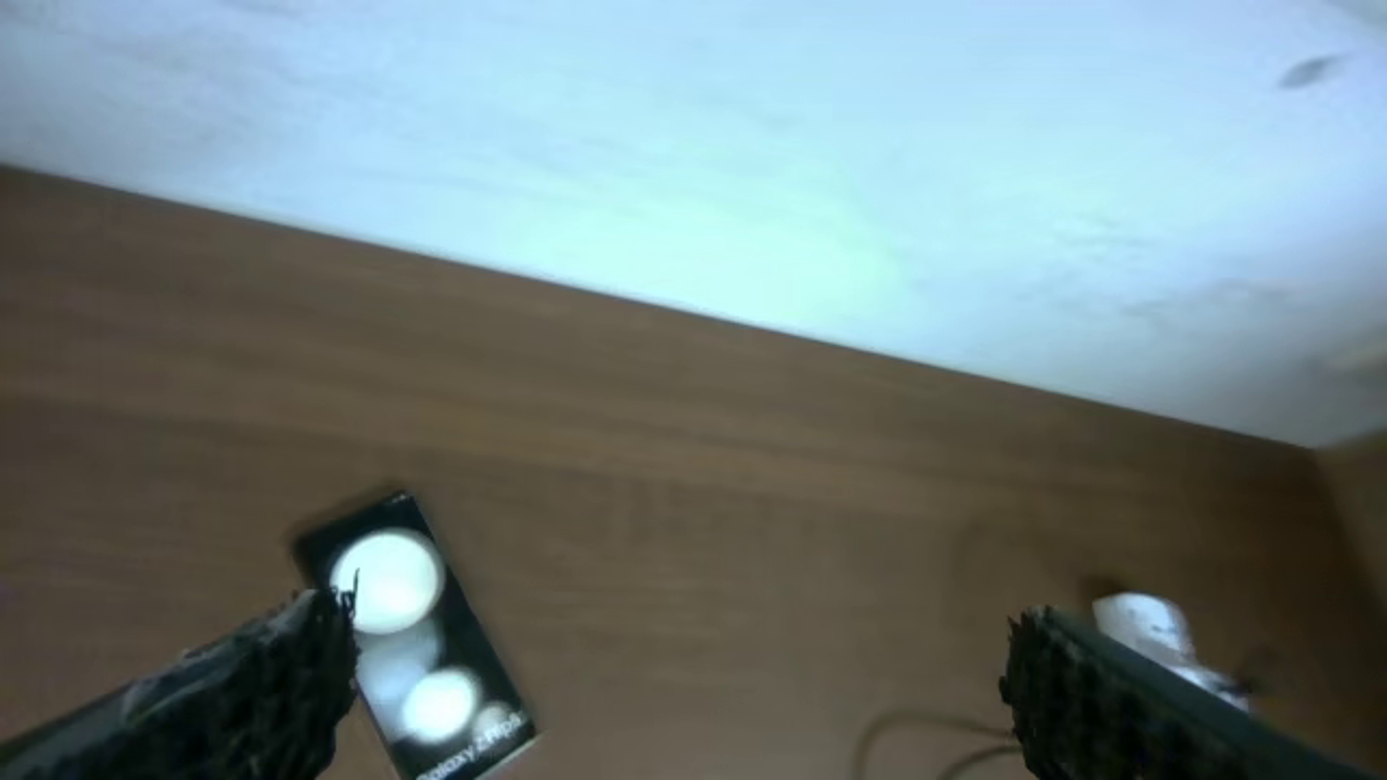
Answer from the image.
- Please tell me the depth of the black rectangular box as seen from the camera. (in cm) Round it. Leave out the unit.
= 38
